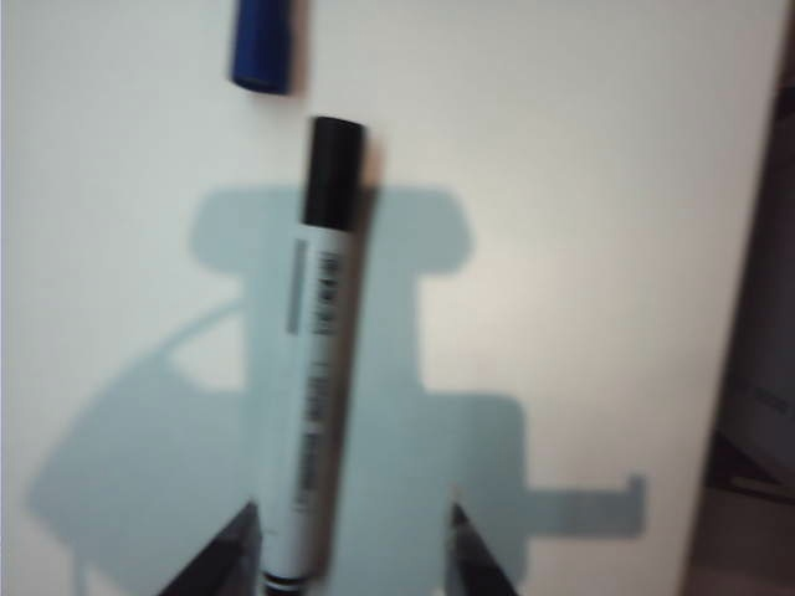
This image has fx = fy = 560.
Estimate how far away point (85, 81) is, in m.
0.177
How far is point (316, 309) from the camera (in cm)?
16.5
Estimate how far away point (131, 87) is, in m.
0.176
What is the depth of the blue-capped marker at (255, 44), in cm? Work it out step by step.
Actual size ≈ 1.5 cm
Edges: (235, 43), (289, 47)
Apparent size = √((289 - 235)² + (47 - 43)²) = 54 px
Depth = focal length · actual size / apparent size = 560 · 1.5 / 54 = 15.6 cm
